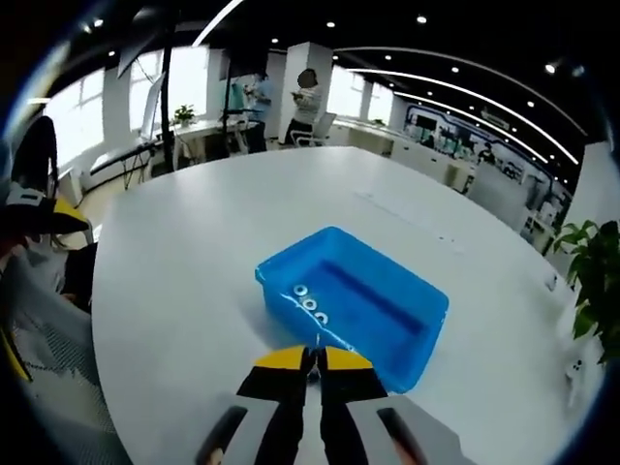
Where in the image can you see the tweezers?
(312, 361)

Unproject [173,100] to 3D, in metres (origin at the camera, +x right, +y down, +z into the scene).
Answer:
(-2.572, -2.721, 2.408)

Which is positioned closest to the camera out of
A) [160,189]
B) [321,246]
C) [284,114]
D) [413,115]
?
[321,246]

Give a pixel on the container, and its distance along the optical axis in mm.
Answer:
(387, 320), 210 mm

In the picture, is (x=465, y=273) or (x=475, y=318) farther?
(x=465, y=273)

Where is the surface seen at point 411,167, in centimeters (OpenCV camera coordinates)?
(116.8, -94.5, 210.4)

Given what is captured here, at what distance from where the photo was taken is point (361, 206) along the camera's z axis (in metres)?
0.428

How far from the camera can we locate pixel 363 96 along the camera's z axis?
4.142 m

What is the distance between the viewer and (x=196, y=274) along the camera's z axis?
227mm

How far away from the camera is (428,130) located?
11.151ft

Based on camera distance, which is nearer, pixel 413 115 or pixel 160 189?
pixel 160 189

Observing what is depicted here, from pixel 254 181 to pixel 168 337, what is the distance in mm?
401

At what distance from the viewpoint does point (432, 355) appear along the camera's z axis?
0.177 m

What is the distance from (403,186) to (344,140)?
92.70 inches

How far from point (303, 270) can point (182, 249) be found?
0.182 meters

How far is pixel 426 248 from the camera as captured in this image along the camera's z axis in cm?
33.6

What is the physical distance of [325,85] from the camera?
280.3cm

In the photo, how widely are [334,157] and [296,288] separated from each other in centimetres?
67.2

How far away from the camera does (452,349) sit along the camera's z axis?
0.181 metres
